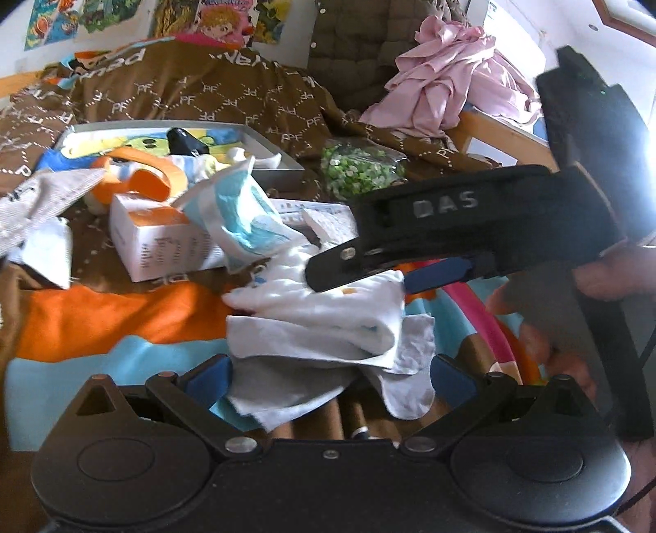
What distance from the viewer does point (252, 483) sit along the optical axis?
0.155 feet

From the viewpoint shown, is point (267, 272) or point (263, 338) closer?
point (263, 338)

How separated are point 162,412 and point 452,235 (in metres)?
0.110

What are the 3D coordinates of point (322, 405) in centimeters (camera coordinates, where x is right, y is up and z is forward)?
(-0.5, -6.6, 15.6)

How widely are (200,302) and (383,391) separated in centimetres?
13.6

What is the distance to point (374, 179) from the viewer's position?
41.0 centimetres

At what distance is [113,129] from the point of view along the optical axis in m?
0.380

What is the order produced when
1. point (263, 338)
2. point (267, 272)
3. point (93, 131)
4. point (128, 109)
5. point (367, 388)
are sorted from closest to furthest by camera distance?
point (263, 338) < point (367, 388) < point (267, 272) < point (93, 131) < point (128, 109)

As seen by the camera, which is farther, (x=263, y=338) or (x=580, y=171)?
(x=263, y=338)

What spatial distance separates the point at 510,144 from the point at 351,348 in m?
0.612

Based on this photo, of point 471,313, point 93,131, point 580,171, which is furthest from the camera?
point 93,131

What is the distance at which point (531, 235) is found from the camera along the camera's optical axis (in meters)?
0.096

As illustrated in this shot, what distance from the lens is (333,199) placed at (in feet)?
1.387

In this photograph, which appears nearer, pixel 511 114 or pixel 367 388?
pixel 367 388

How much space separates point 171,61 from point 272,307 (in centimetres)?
71.7

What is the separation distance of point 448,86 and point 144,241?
679 millimetres

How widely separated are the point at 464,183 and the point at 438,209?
0.014 meters

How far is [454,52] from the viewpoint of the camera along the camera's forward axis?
21.88 inches

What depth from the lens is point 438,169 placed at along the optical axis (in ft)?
1.621

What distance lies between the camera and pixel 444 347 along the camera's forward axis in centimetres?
22.9

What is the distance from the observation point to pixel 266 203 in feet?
0.764

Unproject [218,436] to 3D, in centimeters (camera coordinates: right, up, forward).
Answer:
(-2.6, -3.6, 6.1)

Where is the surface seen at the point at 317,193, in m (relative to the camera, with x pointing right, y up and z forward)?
(-0.020, 0.122, 0.407)
